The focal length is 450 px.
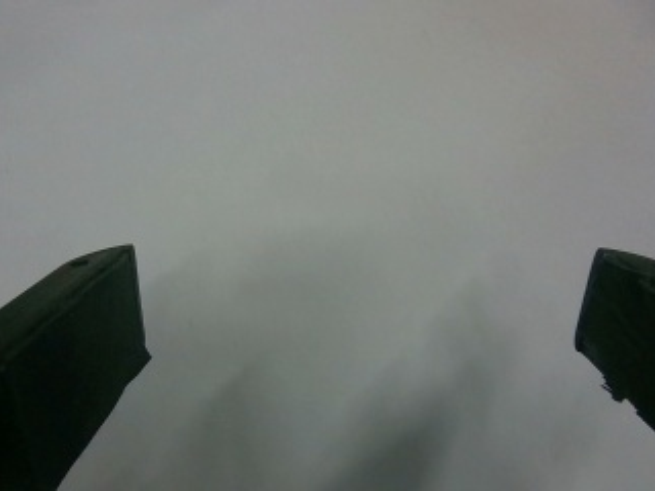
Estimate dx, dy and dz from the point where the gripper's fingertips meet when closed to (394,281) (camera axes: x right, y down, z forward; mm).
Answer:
(15, 4, 34)

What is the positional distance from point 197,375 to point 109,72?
0.139 m

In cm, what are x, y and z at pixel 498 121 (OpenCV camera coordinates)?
(7.5, -5.5, 19.8)

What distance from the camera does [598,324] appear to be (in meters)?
0.084

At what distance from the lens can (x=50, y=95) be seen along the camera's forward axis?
0.175m

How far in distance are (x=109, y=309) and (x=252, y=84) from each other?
142 millimetres

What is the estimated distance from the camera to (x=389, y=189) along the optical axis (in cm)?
16.9

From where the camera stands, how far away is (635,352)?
0.076 meters

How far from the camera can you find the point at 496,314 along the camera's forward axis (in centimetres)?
14.6

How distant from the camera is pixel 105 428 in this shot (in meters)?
0.114

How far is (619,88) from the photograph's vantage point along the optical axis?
22.1cm

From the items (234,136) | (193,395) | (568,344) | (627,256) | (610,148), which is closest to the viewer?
(627,256)

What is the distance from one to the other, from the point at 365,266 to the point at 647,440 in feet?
0.315

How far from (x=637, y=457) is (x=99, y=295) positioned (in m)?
0.146

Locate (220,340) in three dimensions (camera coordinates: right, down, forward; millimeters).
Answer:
(-32, 28, 130)

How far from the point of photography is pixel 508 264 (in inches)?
6.17

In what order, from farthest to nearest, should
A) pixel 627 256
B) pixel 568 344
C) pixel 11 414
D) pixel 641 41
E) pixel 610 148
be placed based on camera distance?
1. pixel 641 41
2. pixel 610 148
3. pixel 568 344
4. pixel 627 256
5. pixel 11 414

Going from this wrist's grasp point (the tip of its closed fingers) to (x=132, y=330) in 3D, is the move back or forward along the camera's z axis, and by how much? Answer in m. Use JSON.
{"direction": "back", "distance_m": 0.032}

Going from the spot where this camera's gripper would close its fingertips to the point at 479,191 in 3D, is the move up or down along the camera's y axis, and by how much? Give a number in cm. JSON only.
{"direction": "up", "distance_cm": 2.9}

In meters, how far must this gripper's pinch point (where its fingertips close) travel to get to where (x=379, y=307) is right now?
0.032

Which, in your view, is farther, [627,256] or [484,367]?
[484,367]

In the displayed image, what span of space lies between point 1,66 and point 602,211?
0.252 meters

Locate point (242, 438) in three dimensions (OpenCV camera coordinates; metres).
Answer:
(-0.023, 0.051, 0.117)

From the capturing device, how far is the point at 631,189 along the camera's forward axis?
0.184m

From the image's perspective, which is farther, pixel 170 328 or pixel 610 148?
pixel 610 148

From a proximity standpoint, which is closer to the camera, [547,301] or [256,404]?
[256,404]

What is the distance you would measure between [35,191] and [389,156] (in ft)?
0.425
